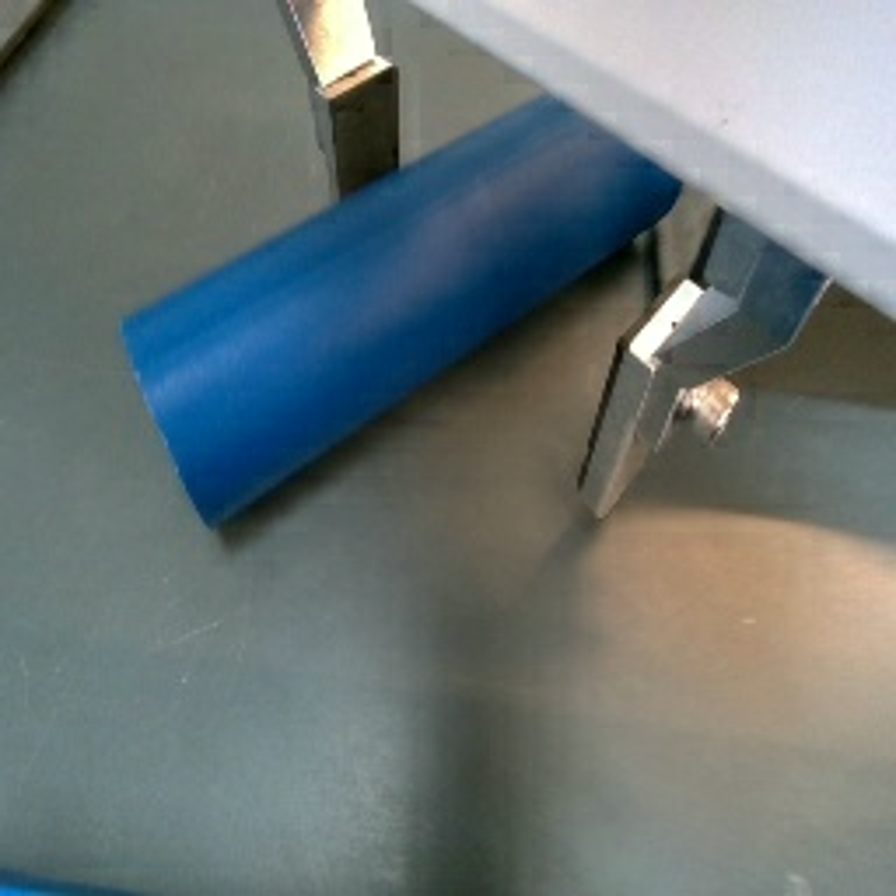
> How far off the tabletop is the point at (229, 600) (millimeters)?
0 mm
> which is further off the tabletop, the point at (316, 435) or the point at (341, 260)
the point at (341, 260)
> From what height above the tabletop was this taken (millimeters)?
123 mm
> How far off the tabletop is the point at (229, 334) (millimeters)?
36 mm
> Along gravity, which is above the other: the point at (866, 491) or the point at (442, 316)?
the point at (442, 316)
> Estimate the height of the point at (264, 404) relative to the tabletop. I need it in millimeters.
28 mm
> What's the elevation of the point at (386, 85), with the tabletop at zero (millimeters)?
37 mm
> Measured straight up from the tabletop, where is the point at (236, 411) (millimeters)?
29 mm
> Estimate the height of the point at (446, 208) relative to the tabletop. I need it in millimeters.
38 mm
